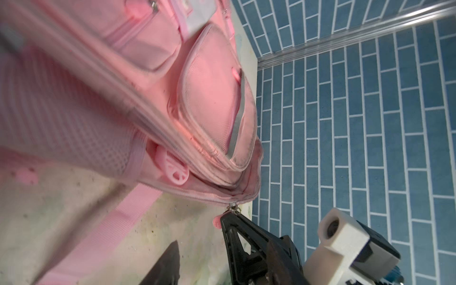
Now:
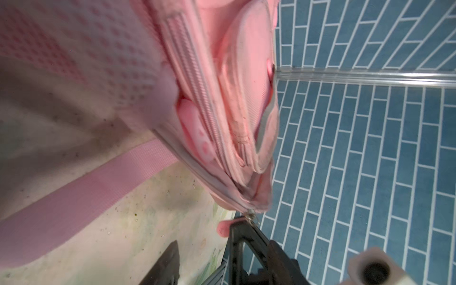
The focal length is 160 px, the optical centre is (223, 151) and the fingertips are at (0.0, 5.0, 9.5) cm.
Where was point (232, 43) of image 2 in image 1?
[180, 95]
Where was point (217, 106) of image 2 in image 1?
[180, 143]
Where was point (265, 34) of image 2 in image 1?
[220, 52]
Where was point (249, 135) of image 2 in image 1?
[217, 149]
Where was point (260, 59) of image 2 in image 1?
[218, 79]
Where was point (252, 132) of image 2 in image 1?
[221, 145]
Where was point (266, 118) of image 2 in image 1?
[238, 123]
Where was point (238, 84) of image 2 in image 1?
[192, 121]
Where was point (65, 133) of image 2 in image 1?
[87, 191]
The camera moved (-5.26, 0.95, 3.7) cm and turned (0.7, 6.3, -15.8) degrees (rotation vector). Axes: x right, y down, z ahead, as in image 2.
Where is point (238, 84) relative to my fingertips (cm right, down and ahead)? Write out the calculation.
Same point in image 1: (192, 121)
Lens distortion: small
With the camera's turn undone = (192, 121) rotated by (-0.7, -6.3, 15.8) degrees = (183, 112)
Disparity in x = 183 - 238 = -55 px
Pixels from centre = 183 - 223 = -40 px
Depth = (focal length * move right - pixels from centre * move ahead) / disparity = (160 * (-5.26) - (-40) * 3.7) / (-55) = (-841.6 - (-148)) / (-55) = -693.6 / (-55) = 12.6 cm
Right of the camera ≈ 1.2 cm
Down from the camera ≈ -5.0 cm
Offset = (right, down, depth) - fingertips = (1.2, -5.0, 12.6) - (0.0, 5.0, 9.5) = (1.2, -10.0, 3.1) cm
Is that point where the fingertips would close? no
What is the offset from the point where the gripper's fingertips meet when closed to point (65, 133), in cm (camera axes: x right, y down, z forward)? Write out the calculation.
Same point in image 1: (87, 191)
Lens distortion: small, but non-square pixels can throw off triangulation
Depth ≈ 10.3 cm
Right of the camera = (x - centre x) * depth / focal length = (65 - 223) * 10.3 / 160 = -10.2 cm
Down from the camera = (y - centre y) * depth / focal length = (133 - 151) * 10.3 / 160 = -1.2 cm
Offset = (right, down, depth) - fingertips = (-10.2, -1.2, 10.3) - (0.0, 5.0, 9.5) = (-10.2, -6.2, 0.8) cm
Is that point where the fingertips would close? no
